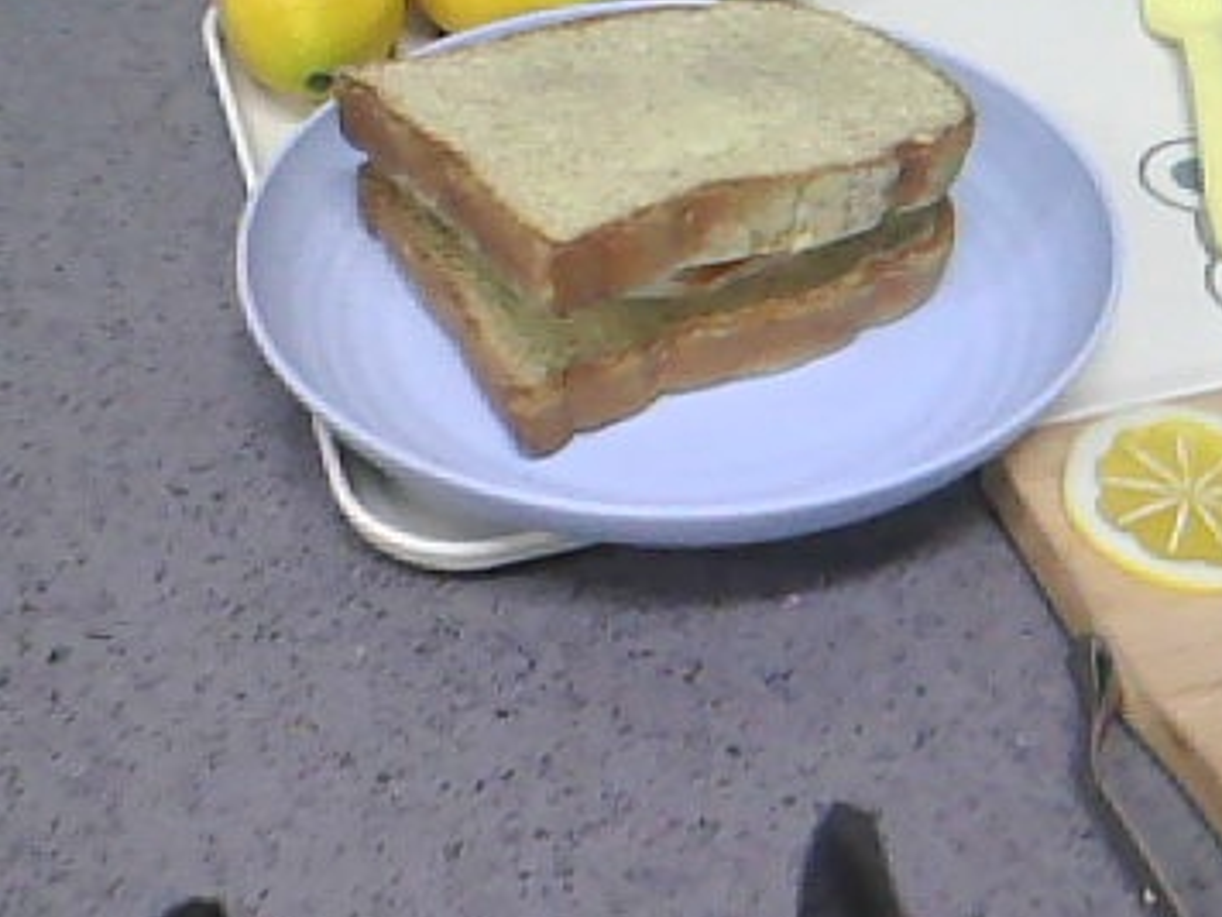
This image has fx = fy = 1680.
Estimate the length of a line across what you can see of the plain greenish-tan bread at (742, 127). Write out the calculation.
True size ≈ 14.1 cm
Edges: (418, 200), (954, 81)
Apparent size = √((954 − 418)² + (200 − 81)²) = 549 px
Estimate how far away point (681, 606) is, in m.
0.40
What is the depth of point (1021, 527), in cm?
40.2
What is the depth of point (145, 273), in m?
0.48
